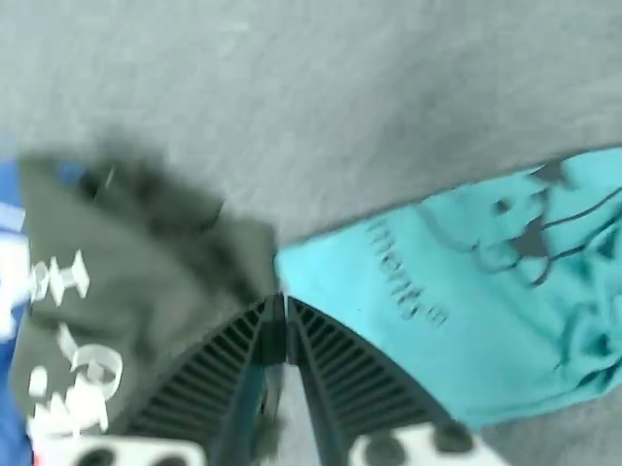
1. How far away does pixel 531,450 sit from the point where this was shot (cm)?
27.1 cm
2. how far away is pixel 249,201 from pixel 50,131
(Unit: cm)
15.7 cm
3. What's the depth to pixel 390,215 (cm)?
28.8 cm
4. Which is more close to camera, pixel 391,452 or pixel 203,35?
pixel 391,452
